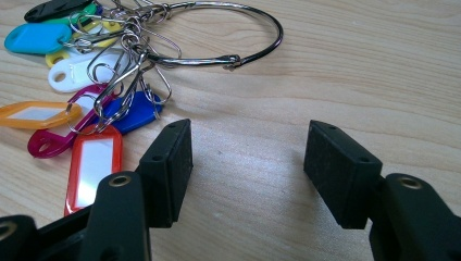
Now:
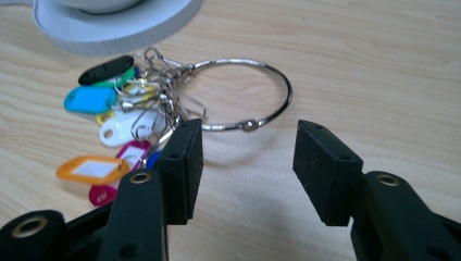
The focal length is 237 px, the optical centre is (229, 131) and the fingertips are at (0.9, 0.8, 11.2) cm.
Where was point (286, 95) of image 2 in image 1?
[276, 38]
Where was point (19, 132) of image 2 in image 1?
out of view
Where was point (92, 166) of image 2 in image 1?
[35, 112]
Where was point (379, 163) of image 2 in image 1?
[380, 115]
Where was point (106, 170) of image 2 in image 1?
[50, 114]
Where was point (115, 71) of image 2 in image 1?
[71, 5]
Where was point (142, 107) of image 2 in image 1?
[104, 46]
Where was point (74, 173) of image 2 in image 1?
[9, 118]
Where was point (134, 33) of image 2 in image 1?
out of view
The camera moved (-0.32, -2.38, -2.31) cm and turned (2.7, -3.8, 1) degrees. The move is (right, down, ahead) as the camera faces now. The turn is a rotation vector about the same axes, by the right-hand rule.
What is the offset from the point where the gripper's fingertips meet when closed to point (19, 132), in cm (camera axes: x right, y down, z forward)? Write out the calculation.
Match in image 1: out of view, so can't triangulate
Depth ~ 16.9 cm
Right of the camera ~ -15.2 cm
Down from the camera ~ 0.1 cm
Offset = (right, down, depth) - fingertips = (-15.2, 0.1, 16.9) - (0.9, 0.8, 11.2) = (-16.1, -0.7, 5.7) cm
Between the fingers? no
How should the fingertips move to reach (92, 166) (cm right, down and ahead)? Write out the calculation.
Match in image 1: (35, 112)
Lens distortion: small
With the camera's turn undone = (35, 112) rotated by (-2.7, 3.8, -1) degrees = (60, 127)
Parallax in y = 127 - 166 = -39 px
Pixels from centre = 127 - 131 = -4 px
Depth = (focal length * move down - pixels from centre * move ahead) / parallax = (237 * (-2.38) - (-4) * (-2.31)) / (-39) = (-564.06 - 9.24) / (-39) = -573.3 / (-39) = 14.7 cm
Right of the camera = (x - centre x) * depth / focal length = (92 - 229) * 14.7 / 237 = -8.5 cm
Down from the camera = (y - centre y) * depth / focal length = (166 - 131) * 14.7 / 237 = 2.2 cm
Offset = (right, down, depth) - fingertips = (-8.5, 2.2, 14.7) - (0.9, 0.8, 11.2) = (-9.4, 1.4, 3.5) cm
Between the fingers? no
